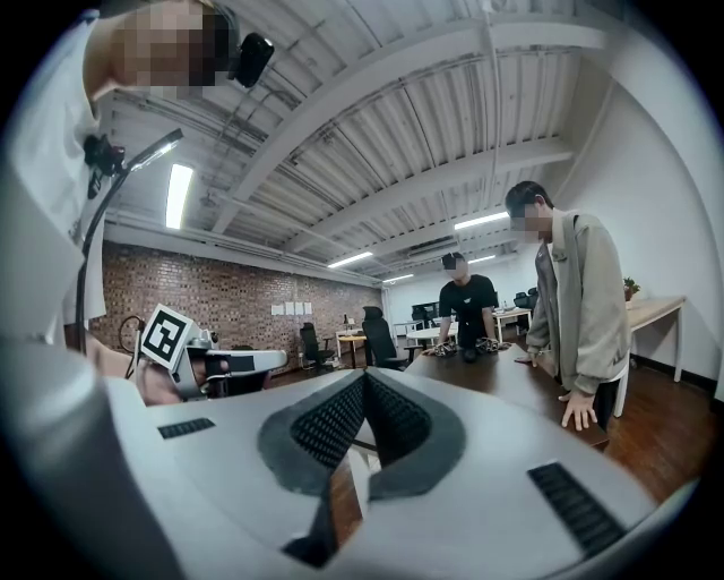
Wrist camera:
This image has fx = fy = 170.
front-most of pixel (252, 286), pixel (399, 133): Pixel (399, 133)
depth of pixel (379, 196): 2.41m
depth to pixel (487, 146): 1.53m
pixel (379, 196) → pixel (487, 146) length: 1.65m
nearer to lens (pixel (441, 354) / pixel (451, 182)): Pixel (441, 354)
